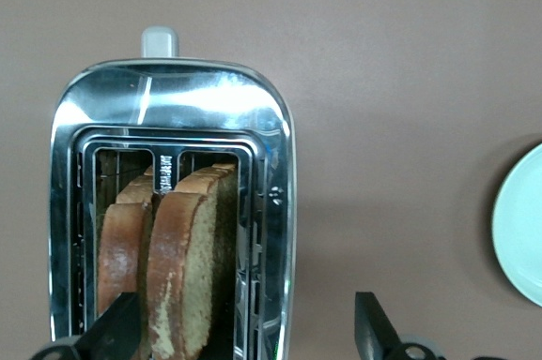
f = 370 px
the slice near [128, 221] forward distance from tips along the gripper's axis (cm) = 3.5
fingers to the blue plate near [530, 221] forward along the gripper's axis (cm) = 22.3
distance from camera to the toaster (cm) = 21.3
the slice near [128, 221] horizontal side vs hand = left
